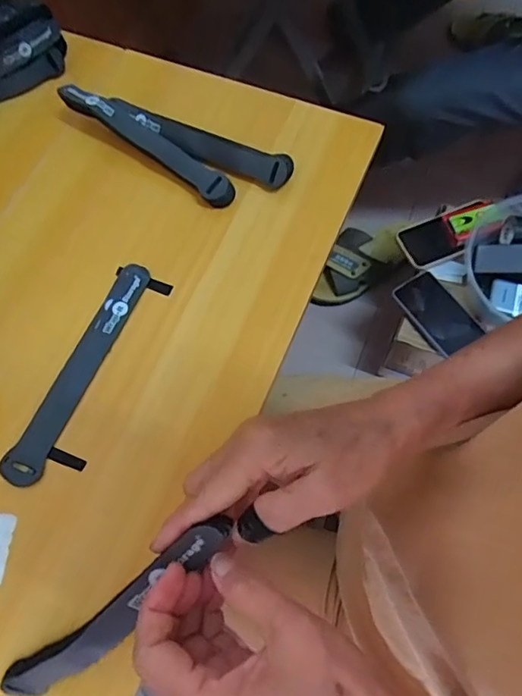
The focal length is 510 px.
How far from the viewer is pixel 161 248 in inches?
18.51

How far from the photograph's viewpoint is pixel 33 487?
38.5cm

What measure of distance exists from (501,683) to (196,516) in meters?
0.149

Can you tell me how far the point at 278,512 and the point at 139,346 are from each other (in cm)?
22.9

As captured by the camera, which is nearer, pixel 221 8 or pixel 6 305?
pixel 6 305

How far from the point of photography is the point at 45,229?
54.5 cm

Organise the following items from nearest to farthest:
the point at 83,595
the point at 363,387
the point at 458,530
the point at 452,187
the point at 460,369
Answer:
the point at 458,530
the point at 460,369
the point at 83,595
the point at 363,387
the point at 452,187

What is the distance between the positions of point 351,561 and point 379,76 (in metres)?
1.164

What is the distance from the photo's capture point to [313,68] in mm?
970

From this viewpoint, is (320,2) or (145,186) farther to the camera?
(320,2)

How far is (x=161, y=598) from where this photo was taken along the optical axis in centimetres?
24.4

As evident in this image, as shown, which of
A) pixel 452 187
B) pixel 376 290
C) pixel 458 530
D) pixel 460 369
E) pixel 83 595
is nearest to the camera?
pixel 458 530

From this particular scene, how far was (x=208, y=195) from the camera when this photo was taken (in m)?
0.467

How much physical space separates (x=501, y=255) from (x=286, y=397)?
45.2 centimetres

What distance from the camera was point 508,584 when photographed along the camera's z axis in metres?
0.225

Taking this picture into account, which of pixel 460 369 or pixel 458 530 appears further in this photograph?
pixel 460 369

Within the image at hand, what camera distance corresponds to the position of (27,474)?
15.23 inches

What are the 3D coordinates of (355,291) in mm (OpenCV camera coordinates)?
(181, -108, 982)

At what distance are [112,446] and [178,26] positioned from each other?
1.070m

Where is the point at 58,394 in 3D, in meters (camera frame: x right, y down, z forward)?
(-0.162, 0.037, 0.410)

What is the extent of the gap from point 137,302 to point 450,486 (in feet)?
0.944

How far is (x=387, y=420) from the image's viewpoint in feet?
0.874

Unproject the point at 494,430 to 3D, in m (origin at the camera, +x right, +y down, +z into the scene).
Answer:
(0.122, 0.043, 0.268)
